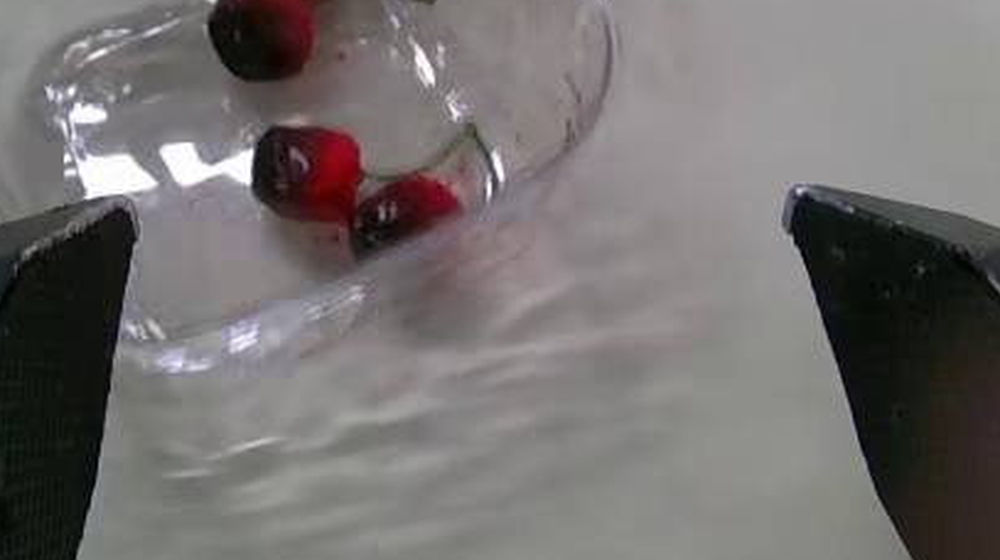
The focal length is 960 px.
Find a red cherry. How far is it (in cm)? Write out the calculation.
Position in the image: (261, 20)
Opposite edges: (210, 28), (313, 28)
Apparent size = 313 - 210 = 103 px
True size ≈ 3.0 cm
Depth = focal length × true size / apparent size = 960 × 3.0 / 103 = 28.0 cm
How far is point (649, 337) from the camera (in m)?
0.257
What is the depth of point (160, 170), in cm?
28.4
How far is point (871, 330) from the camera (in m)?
0.087
